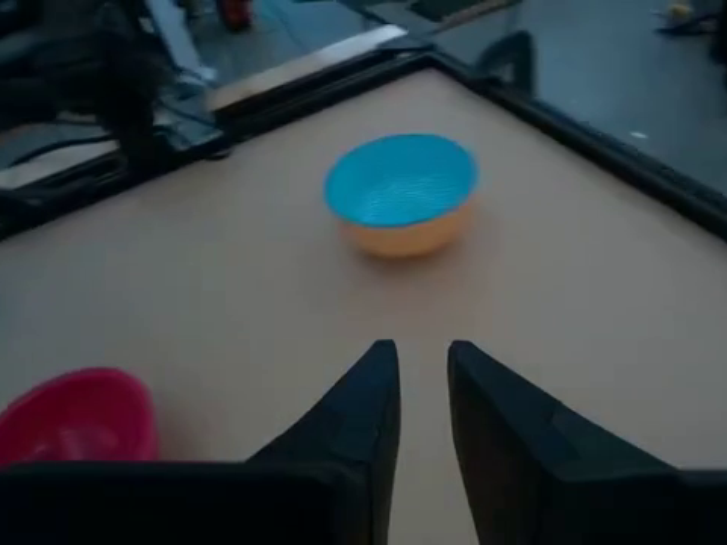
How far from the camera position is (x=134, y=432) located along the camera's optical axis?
11.64 inches

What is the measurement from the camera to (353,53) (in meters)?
0.655

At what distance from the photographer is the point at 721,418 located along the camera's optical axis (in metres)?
0.261

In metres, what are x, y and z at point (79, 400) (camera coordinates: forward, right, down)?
(0.307, -0.177, 0.080)

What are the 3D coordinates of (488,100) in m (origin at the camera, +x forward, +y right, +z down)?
(0.538, 0.138, -0.189)

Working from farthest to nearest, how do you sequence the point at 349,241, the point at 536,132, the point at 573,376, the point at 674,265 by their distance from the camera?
the point at 536,132, the point at 349,241, the point at 674,265, the point at 573,376

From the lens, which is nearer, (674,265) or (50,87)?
(674,265)

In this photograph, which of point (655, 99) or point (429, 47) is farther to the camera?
point (655, 99)

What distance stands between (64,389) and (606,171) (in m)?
0.444

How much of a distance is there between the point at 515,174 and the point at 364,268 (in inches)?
6.65

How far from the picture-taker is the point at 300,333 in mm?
361

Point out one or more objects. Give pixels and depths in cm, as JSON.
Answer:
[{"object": "peach-orange bowl", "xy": [409, 233], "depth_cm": 35.6}]

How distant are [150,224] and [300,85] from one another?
262 mm

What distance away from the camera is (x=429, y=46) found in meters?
0.629

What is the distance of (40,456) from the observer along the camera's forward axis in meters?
0.303

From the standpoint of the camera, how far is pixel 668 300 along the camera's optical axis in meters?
0.321

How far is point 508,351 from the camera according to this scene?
317 millimetres

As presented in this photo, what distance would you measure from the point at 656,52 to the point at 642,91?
35.6 cm
